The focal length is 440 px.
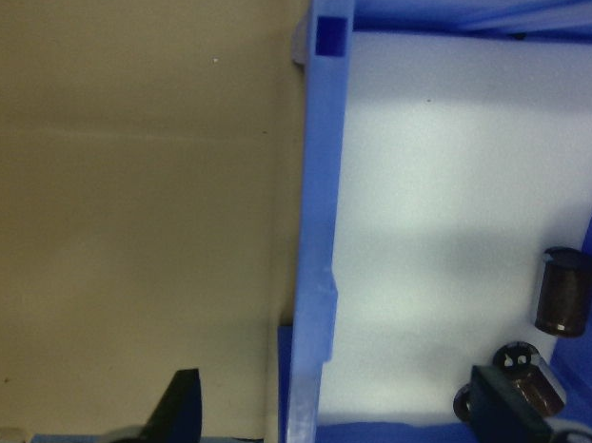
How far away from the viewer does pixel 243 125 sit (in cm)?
24.4

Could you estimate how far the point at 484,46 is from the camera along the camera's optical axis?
8.82 inches

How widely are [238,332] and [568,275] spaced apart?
203 mm

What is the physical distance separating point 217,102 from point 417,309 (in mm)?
174

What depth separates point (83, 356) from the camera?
0.963 ft

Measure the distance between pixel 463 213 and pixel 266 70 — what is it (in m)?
0.138

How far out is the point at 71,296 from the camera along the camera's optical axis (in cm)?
27.7

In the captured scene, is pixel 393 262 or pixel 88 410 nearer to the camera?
pixel 393 262

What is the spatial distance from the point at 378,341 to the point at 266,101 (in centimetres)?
16.6

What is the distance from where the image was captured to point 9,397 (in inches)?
11.94

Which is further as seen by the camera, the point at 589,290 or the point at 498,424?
the point at 589,290

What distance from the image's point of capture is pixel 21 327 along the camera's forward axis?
0.284 meters

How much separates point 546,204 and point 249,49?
0.191m

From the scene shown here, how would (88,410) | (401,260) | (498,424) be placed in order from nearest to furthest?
(498,424) < (401,260) < (88,410)

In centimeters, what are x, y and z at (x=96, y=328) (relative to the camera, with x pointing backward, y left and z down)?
(-28.6, 12.9, 6.9)

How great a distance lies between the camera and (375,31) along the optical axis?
21.9 centimetres

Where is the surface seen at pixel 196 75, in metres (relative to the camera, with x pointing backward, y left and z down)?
(-0.234, 0.053, -0.078)

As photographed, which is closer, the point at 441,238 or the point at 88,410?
the point at 441,238

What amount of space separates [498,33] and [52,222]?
0.877 feet

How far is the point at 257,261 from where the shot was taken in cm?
27.5

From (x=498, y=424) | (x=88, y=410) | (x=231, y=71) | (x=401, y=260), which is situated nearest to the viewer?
(x=498, y=424)

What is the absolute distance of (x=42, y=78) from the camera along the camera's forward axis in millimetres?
231

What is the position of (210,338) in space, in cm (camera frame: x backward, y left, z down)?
(-29.3, 5.6, 7.8)
